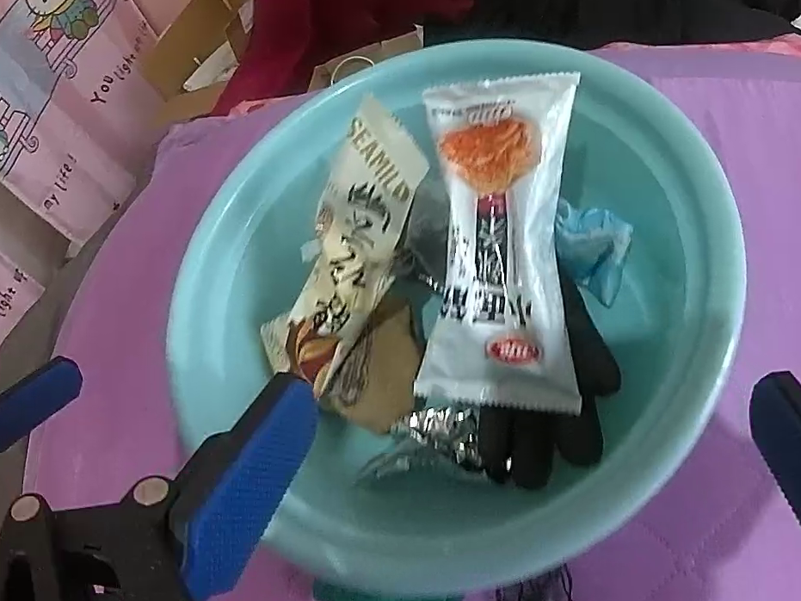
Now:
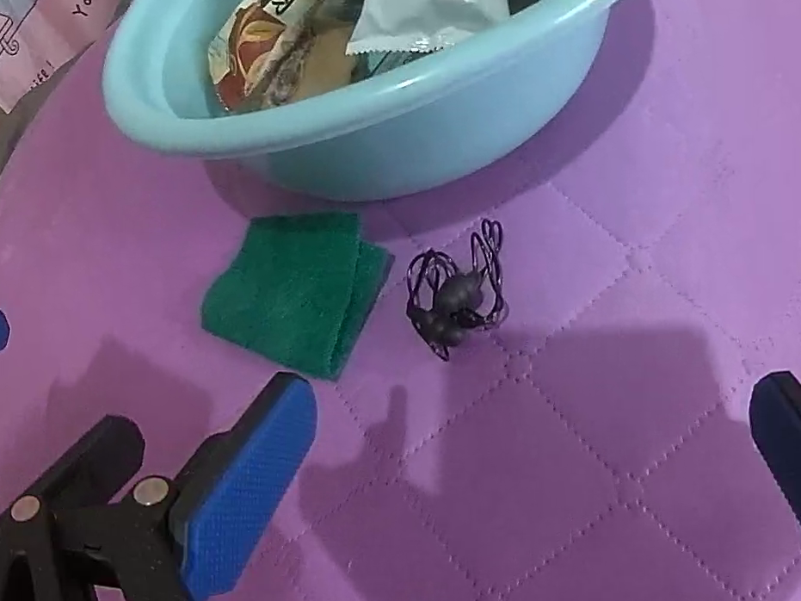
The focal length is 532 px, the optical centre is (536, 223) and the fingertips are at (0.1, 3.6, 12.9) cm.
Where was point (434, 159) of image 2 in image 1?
[513, 513]
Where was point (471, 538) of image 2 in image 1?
out of view
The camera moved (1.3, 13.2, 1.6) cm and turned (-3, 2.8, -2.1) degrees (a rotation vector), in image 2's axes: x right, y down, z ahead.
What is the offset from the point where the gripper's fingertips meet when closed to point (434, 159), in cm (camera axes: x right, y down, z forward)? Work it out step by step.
Same point in image 1: (513, 513)
Lens distortion: too large to triangulate
Estimated depth ≈ 18.5 cm
Right of the camera = (x − centre x) × depth ÷ focal length = (434 − 536) × 18.5 ÷ 532 = -3.5 cm
Down from the camera = (y − centre y) × depth ÷ focal length = (159 − 223) × 18.5 ÷ 532 = -2.2 cm
Offset = (right, down, depth) − fingertips = (-3.5, -2.2, 18.5) − (0.1, 3.6, 12.9) = (-3.6, -5.8, 5.6) cm
Between the fingers? no
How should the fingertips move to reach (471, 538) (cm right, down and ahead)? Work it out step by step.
Same point in image 1: out of view, so can't triangulate
Estimated depth ≈ 14.9 cm
Right of the camera ≈ -2.1 cm
Down from the camera ≈ 10.2 cm
Offset = (right, down, depth) − fingertips = (-2.1, 10.2, 14.9) − (0.1, 3.6, 12.9) = (-2.2, 6.6, 2.0) cm
Between the fingers? no
